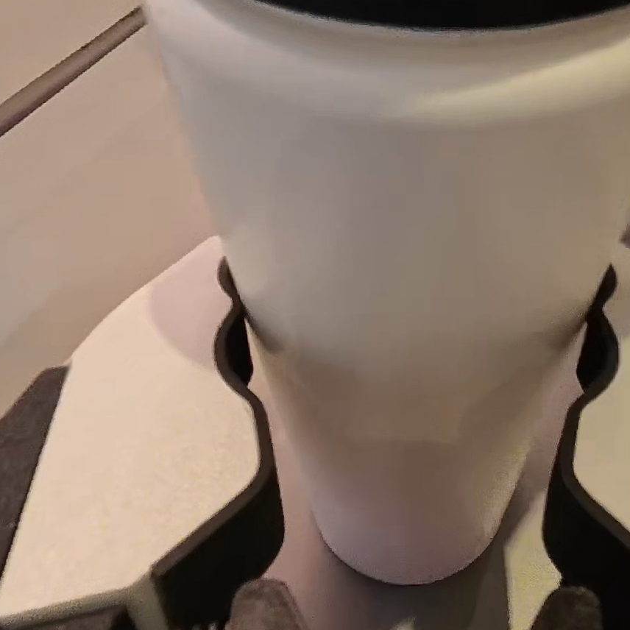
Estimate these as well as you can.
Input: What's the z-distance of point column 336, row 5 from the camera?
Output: 5.1 centimetres
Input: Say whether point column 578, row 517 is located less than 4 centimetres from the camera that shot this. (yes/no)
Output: no
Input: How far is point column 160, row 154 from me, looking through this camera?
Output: 35.1 centimetres
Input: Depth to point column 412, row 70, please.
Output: 5.3 centimetres
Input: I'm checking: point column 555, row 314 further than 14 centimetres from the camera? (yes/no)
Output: no
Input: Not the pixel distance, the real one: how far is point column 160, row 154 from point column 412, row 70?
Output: 31.9 centimetres
